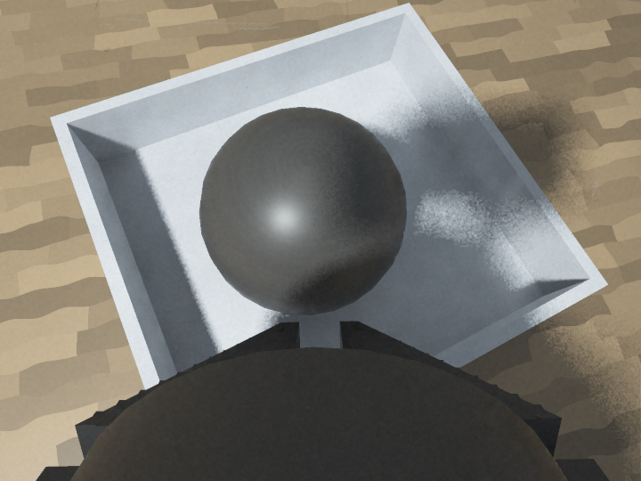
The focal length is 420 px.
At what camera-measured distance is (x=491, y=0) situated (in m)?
0.232

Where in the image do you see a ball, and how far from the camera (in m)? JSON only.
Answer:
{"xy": [303, 210], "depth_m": 0.107}

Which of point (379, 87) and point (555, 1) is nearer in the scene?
point (379, 87)

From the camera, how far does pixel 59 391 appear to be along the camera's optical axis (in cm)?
14.9

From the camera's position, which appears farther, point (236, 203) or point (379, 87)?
point (379, 87)

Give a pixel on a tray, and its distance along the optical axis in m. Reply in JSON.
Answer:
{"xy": [440, 152], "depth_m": 0.192}

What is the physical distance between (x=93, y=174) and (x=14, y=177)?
0.045 metres

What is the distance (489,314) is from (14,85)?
0.227 meters

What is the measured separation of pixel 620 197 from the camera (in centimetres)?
19.6

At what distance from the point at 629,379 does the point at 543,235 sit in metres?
0.069

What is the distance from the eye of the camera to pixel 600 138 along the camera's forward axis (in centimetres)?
20.6

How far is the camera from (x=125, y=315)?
0.130 metres

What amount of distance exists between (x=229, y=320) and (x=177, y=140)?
82 mm

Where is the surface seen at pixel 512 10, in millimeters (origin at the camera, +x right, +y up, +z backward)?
(104, 125, -230)

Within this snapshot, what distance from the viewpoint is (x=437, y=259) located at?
175mm

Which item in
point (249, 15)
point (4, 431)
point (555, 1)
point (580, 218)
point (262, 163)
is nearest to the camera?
point (262, 163)

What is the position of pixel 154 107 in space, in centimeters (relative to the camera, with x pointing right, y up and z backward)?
(-6.4, 5.1, -16.3)

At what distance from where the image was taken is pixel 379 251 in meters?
0.118

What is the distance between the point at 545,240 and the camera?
0.160 meters
